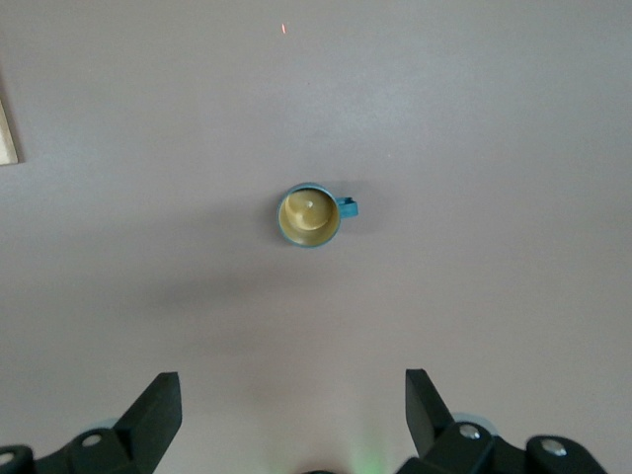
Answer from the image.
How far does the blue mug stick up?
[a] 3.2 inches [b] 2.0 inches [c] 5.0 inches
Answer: [a]
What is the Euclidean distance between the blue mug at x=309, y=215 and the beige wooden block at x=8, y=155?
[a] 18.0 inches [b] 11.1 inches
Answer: [a]
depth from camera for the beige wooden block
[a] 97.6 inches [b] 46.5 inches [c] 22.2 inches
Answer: [c]
